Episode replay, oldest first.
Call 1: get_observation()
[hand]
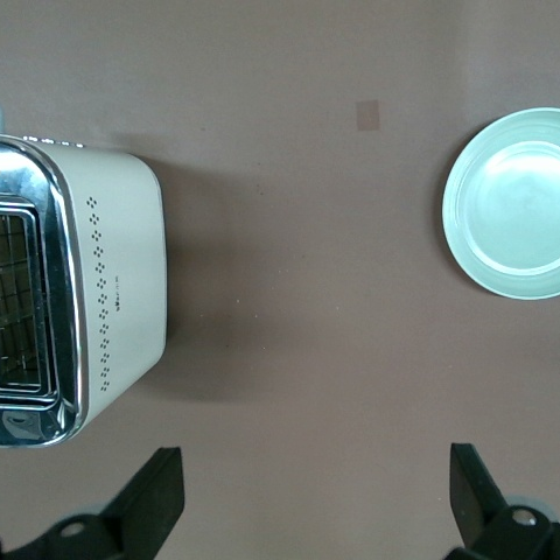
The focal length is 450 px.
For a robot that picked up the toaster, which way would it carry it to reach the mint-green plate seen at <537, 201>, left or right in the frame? Right.
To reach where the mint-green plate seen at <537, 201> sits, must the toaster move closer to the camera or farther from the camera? Farther.
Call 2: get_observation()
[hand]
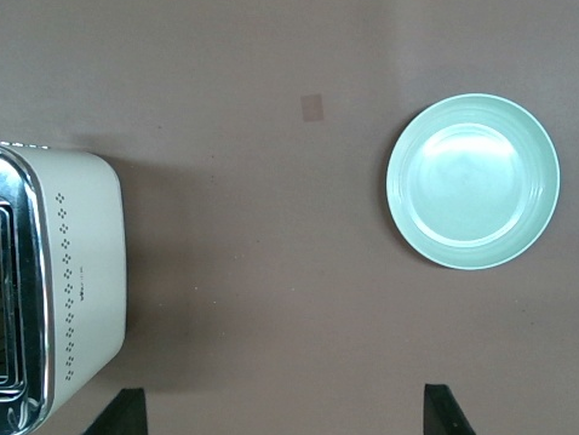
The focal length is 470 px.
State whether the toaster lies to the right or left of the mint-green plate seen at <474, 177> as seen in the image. Left.
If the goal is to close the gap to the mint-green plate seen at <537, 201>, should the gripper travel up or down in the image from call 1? Up.
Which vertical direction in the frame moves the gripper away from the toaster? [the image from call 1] Down.
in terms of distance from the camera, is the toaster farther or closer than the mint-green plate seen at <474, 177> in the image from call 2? Closer.
